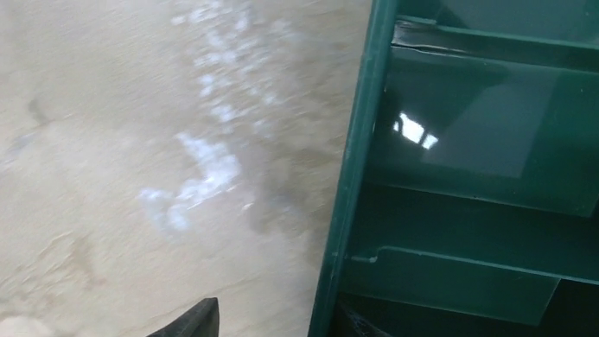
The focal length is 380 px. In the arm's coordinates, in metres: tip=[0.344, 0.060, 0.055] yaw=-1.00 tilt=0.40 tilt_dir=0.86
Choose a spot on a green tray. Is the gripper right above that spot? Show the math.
Green tray: at (484, 219)
Spot straight below the gripper: (281, 249)
Gap right in the image ≈ 0.087 m
Gap up in the image ≈ 0.028 m
Image right, in the arm's axes = (cos(yaw), sin(yaw)) = (cos(-1.00), sin(-1.00)) = (0.540, -0.841)
Image up, in the arm's axes = (-sin(yaw), cos(yaw)) = (0.841, 0.540)
Move = gap right × image right + gap up × image up = 0.087 × (0.540, -0.841) + 0.028 × (0.841, 0.540) = (0.071, -0.058) m
New position = tip + move = (0.344, 0.060) + (0.071, -0.058) = (0.415, 0.002) m
Length of the move = √(0.071² + (-0.058)²) = 0.092 m
Lined up (within 0.02 m)? 0.092 ≥ 0.02, so no
